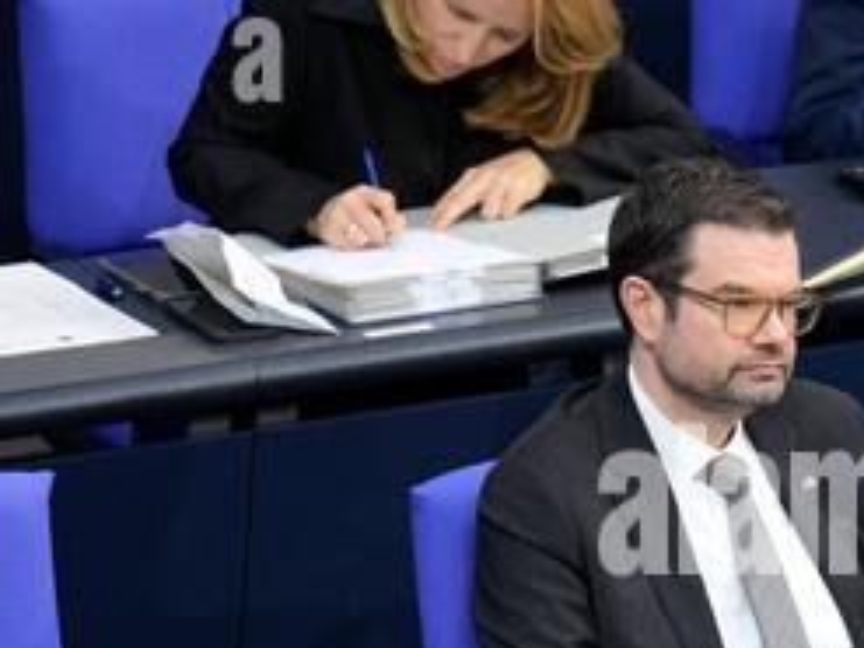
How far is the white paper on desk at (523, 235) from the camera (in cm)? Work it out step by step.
Opposite edges: (448, 233), (613, 216)
True size ≈ 22.3 cm
Size in pixels = √((613 - 448)² + (233 - 216)²) = 166 px
Focal length ≈ 8470 px
Depth = focal length · true size / size in pixels = 8470 · 22.3 / 166 = 1137.8 cm
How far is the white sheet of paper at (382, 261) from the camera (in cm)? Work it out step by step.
Opposite edges: (267, 258), (526, 261)
True size ≈ 33.7 cm
Size in pixels = √((526 - 267)² + (261 - 258)²) = 259 px
Depth = focal length · true size / size in pixels = 8470 · 33.7 / 259 = 1102.1 cm
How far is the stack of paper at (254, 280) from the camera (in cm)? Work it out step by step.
Opposite edges: (150, 235), (337, 333)
True size ≈ 26.7 cm
Size in pixels = √((337 - 150)² + (333 - 235)²) = 211 px
Depth = focal length · true size / size in pixels = 8470 · 26.7 / 211 = 1071.8 cm
